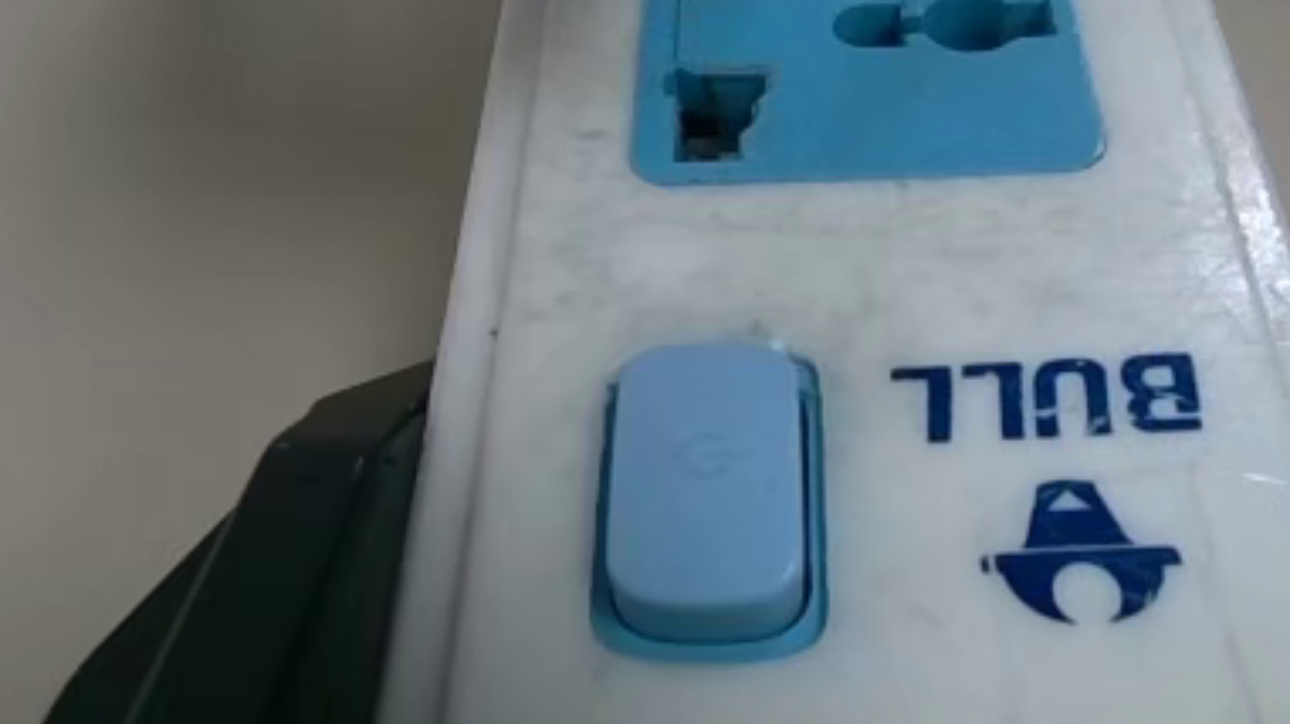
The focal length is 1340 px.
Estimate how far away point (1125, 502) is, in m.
0.07
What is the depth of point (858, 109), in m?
0.09
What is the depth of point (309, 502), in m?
0.07
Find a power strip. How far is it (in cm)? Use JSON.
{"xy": [882, 282], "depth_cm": 8.4}
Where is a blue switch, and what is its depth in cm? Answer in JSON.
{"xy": [709, 570], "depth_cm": 6.9}
